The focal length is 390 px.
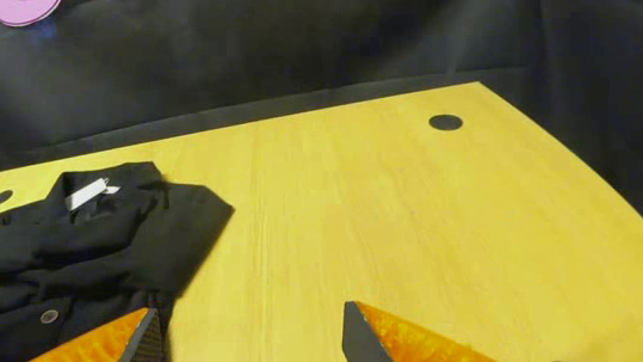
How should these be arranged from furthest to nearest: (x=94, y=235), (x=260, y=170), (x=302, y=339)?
(x=260, y=170) > (x=94, y=235) > (x=302, y=339)

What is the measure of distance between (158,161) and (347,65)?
0.449m

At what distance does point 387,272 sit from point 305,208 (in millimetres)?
132

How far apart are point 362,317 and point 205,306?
0.219 metres

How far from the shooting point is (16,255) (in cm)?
31.9

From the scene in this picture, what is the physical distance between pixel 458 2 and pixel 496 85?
236mm

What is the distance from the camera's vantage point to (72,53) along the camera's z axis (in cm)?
67.4

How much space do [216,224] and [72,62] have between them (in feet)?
1.989

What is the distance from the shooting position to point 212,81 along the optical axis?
77.0cm

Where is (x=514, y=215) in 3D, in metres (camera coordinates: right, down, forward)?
(0.194, 0.037, 0.356)

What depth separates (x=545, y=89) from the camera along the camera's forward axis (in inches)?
34.23

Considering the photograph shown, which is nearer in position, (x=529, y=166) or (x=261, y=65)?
(x=529, y=166)

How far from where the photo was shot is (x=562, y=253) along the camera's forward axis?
30.0 centimetres

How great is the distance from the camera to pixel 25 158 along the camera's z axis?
0.778 meters

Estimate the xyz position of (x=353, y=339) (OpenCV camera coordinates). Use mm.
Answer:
(15, 67, 138)

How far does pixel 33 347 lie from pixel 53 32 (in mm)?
734

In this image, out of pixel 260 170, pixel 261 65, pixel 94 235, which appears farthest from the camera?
pixel 261 65

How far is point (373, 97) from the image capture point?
0.837m

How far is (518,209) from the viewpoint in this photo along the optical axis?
0.362 metres

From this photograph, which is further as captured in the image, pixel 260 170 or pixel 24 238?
pixel 260 170

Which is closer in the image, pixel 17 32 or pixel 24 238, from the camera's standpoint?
pixel 24 238

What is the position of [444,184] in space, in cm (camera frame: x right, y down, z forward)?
(13.5, 0.4, 41.6)

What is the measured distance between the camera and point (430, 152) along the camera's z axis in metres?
0.478
